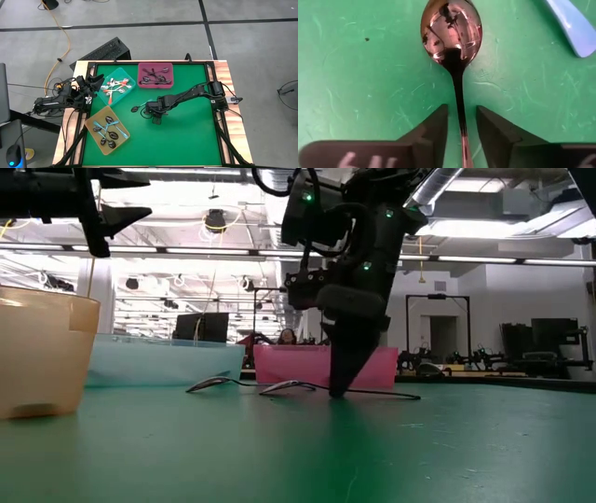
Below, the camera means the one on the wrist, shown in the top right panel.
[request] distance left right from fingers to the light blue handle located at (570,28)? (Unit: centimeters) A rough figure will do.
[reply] right 7 centimeters
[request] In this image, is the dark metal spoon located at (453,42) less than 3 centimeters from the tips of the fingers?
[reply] no
